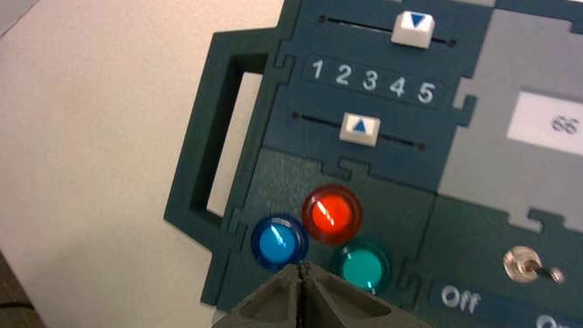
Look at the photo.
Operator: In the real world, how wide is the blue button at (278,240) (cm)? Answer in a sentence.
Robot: The real width of the blue button at (278,240) is roughly 2.1 cm.
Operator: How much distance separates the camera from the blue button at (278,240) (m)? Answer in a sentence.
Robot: The camera sees the blue button at (278,240) at a depth of 0.204 m.
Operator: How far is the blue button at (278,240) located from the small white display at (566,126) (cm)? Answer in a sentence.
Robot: The Euclidean distance from the blue button at (278,240) to the small white display at (566,126) measures 15.8 cm.
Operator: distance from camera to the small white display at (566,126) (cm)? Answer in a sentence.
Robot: Looking through the camera, the small white display at (566,126) is about 18.6 cm away.
